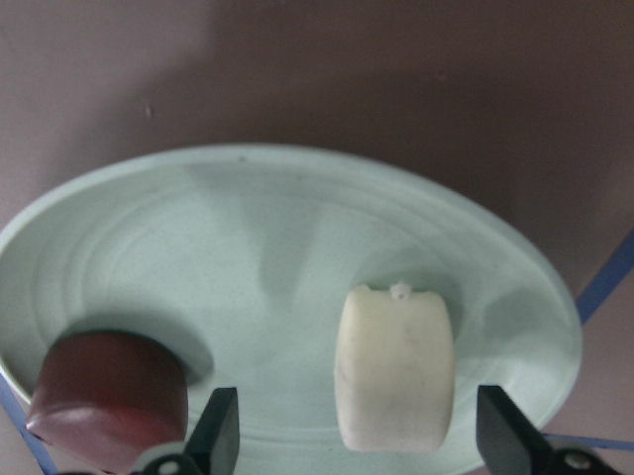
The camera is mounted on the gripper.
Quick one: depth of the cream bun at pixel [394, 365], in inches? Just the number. 5
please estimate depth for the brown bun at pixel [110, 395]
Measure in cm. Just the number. 15
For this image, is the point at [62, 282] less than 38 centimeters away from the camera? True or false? True
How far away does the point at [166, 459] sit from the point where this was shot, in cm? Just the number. 10
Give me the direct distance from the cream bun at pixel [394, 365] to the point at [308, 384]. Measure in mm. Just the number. 73
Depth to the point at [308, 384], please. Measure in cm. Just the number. 20
